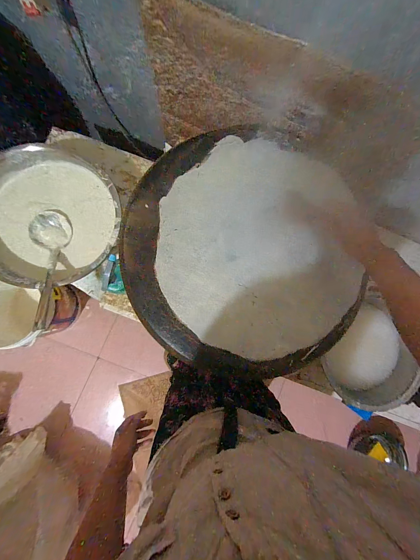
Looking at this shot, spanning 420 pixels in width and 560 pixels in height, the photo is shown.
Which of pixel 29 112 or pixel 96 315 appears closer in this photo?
pixel 29 112

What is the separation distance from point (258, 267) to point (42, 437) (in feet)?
4.18

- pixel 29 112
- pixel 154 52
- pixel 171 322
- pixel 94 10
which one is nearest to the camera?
pixel 171 322

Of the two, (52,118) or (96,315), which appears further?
(96,315)

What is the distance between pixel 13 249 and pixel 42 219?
0.11 meters

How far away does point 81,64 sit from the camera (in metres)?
0.72

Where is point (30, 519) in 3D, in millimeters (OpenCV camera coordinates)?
(-661, 894, 925)

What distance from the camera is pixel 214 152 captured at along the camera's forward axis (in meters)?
0.52

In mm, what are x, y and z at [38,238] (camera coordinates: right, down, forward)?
(-476, -114, 713)

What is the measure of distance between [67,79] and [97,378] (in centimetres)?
125.9

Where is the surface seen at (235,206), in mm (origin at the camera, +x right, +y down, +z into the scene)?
(59, -160, 522)

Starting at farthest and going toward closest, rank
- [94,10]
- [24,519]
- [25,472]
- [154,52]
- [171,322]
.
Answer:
[25,472]
[24,519]
[94,10]
[154,52]
[171,322]

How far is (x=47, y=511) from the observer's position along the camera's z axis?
0.96 metres

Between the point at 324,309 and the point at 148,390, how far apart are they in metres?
1.09

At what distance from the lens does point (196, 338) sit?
1.618 ft

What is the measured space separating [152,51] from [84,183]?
38.1cm

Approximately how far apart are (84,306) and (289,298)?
45.69 inches

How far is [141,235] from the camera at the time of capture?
1.646ft

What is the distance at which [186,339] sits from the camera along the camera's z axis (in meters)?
0.49

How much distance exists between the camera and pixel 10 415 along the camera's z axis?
1.20 metres

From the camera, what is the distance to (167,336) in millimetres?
490

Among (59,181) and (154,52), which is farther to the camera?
(59,181)

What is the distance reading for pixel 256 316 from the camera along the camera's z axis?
0.49 meters
